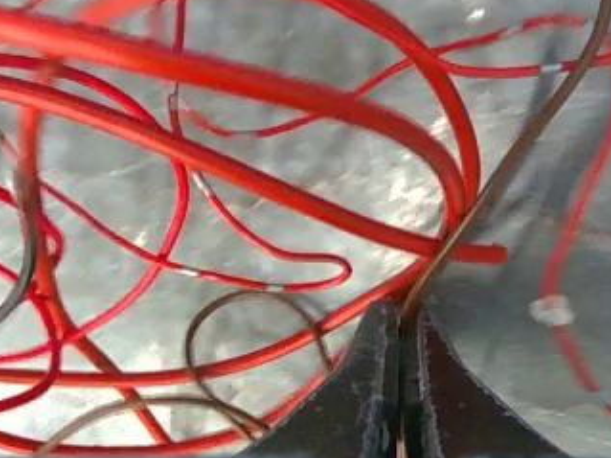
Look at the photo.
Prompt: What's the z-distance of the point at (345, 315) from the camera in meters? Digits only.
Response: 0.159

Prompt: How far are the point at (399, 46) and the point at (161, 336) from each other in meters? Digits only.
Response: 0.094

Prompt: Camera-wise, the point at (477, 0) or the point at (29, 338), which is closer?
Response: point at (477, 0)

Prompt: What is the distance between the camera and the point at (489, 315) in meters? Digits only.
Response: 0.143

